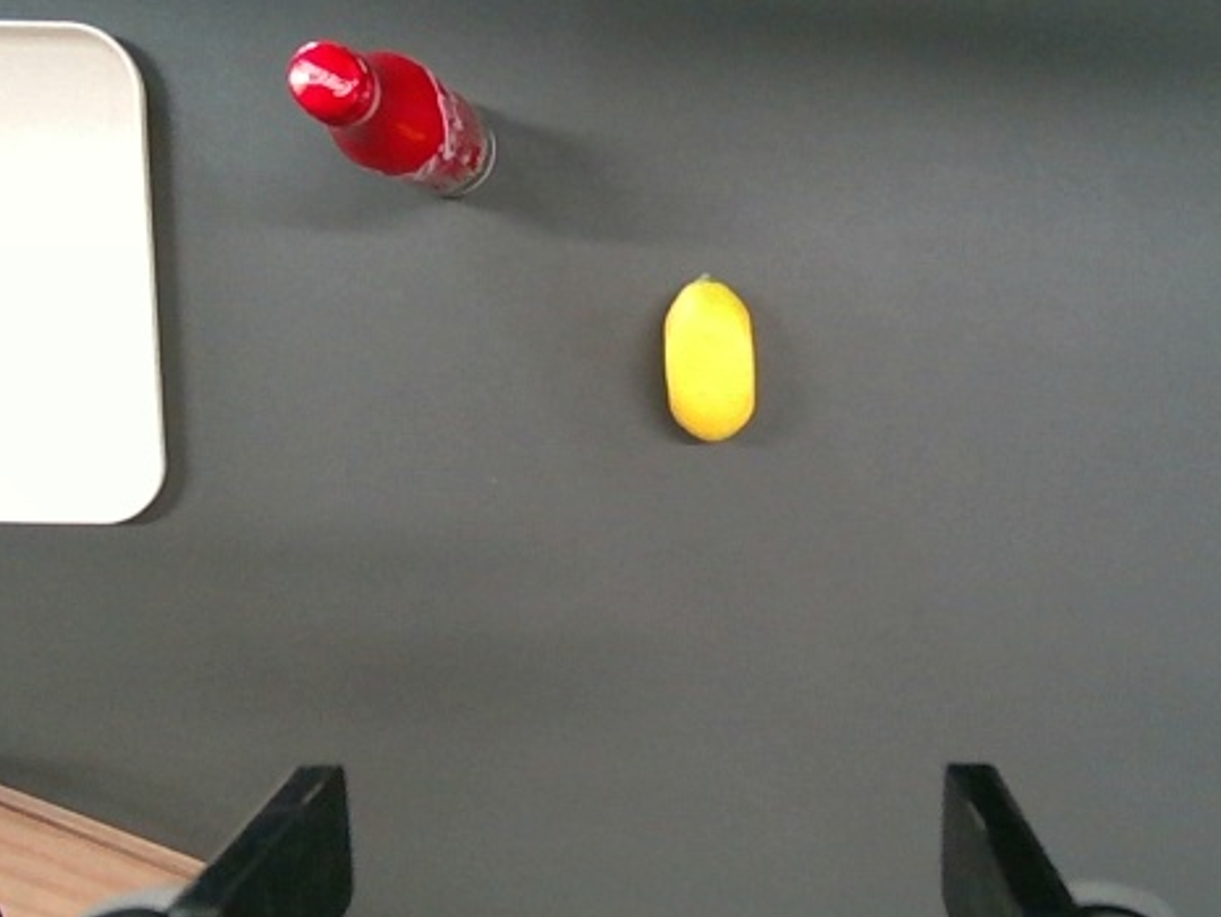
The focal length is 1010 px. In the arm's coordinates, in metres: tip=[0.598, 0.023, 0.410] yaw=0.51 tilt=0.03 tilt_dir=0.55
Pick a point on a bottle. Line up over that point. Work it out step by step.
Bottle: at (399, 121)
Going straight down, the gripper lands at: (660, 439)
Gap right in the picture ≈ -0.099 m
Gap up in the picture ≈ 0.149 m
Picture right, in the arm's axes = (cos(yaw), sin(yaw)) = (cos(0.51), sin(0.51)) = (0.873, 0.488)
Picture up, in the arm's axes = (-sin(yaw), cos(yaw)) = (-0.488, 0.873)
Move = gap right · picture right + gap up · picture up = -0.099 · (0.873, 0.488) + 0.149 · (-0.488, 0.873) = (-0.159, 0.082) m
Goal = tip + move = (0.598, 0.023) + (-0.159, 0.082) = (0.439, 0.105) m
Distance to move = √((-0.159)² + 0.082²) = 0.179 m
Lined up to begin with (within 0.02 m)? 0.179 ≥ 0.02, so no
